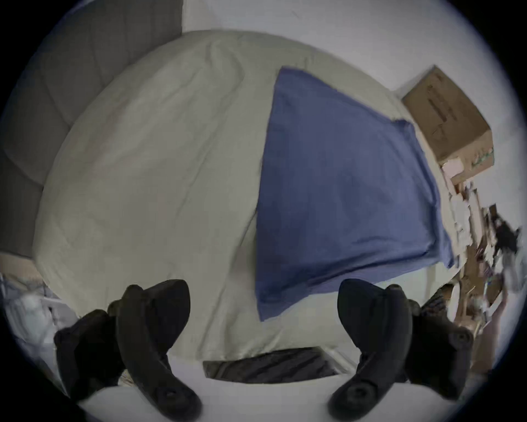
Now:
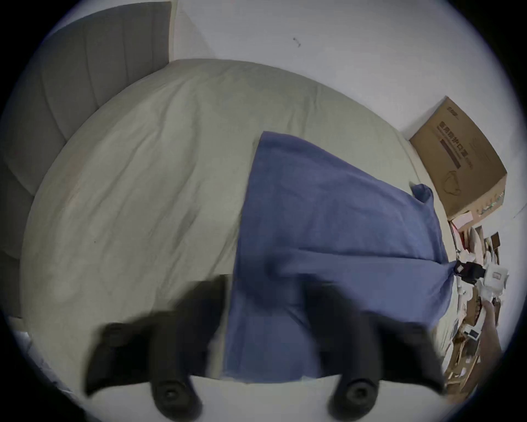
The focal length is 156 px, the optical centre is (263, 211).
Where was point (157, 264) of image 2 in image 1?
[231, 107]
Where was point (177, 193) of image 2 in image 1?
[238, 84]
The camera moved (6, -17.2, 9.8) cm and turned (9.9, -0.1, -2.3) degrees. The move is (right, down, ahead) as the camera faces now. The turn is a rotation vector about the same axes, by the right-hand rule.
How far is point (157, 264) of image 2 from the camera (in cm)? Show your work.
Same point in image 1: (231, 107)
Lens distortion: too large to triangulate
Depth by eye ≈ 12.3 cm
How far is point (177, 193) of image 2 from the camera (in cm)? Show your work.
Same point in image 1: (238, 84)
Lens distortion: too large to triangulate
Depth by eye ≈ 15.9 cm
